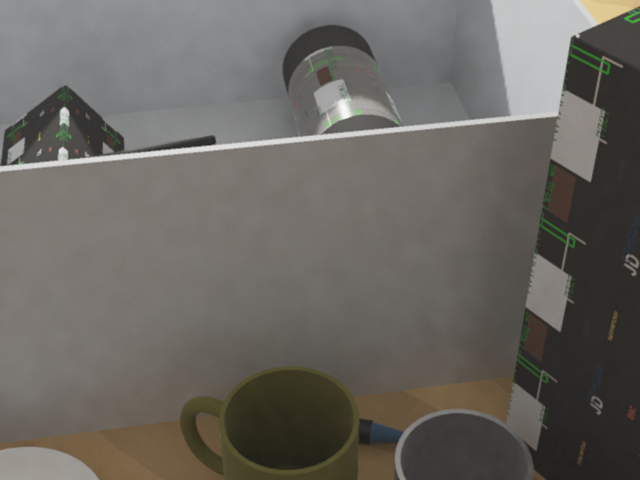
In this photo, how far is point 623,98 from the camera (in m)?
0.486

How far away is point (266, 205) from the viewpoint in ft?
1.982

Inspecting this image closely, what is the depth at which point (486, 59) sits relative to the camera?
918 mm

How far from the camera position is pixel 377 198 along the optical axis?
24.20 inches

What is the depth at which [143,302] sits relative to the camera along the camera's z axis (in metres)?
0.636

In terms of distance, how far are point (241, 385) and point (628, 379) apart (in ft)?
0.720

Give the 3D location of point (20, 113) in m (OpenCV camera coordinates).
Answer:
(-0.286, -0.121, 0.985)

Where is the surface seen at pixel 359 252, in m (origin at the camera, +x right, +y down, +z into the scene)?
(0.025, 0.008, 0.639)

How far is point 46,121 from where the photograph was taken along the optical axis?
833 mm

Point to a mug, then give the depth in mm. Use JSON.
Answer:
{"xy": [280, 428], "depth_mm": 649}

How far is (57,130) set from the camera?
0.810 m

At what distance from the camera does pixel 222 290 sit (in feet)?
2.101

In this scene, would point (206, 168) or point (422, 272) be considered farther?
point (422, 272)

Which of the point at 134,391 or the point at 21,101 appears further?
the point at 21,101

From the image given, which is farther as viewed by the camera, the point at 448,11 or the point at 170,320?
the point at 448,11

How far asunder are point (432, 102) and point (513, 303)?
0.371 m

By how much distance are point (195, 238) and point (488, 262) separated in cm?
19.0

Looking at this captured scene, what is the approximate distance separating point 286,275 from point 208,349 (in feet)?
0.253
